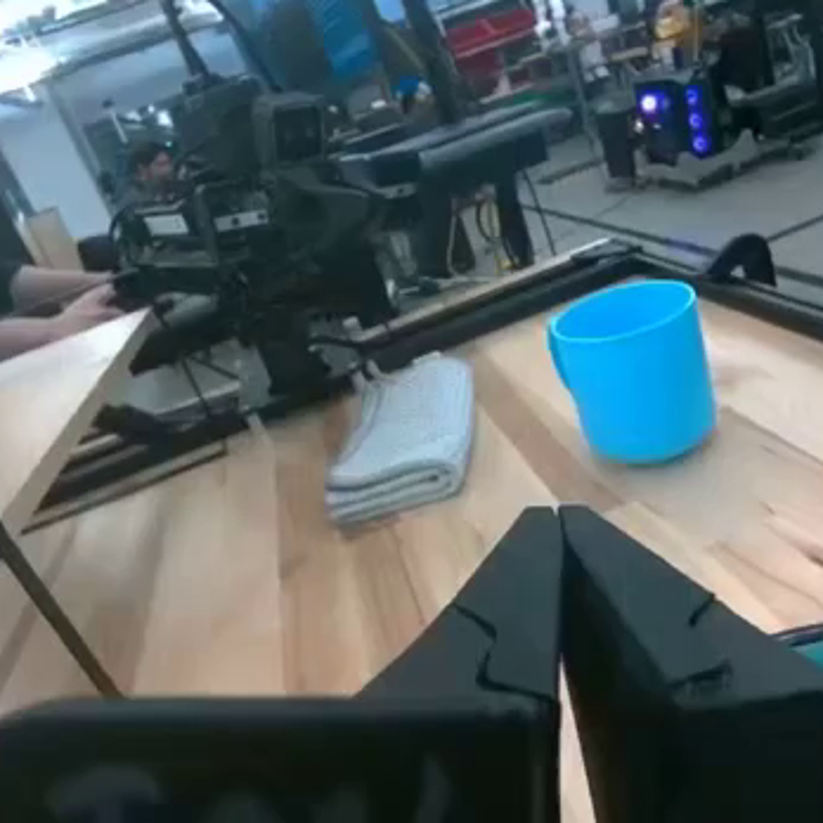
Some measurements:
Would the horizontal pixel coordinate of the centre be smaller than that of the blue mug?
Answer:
yes
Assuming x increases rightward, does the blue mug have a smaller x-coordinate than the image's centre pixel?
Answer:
no
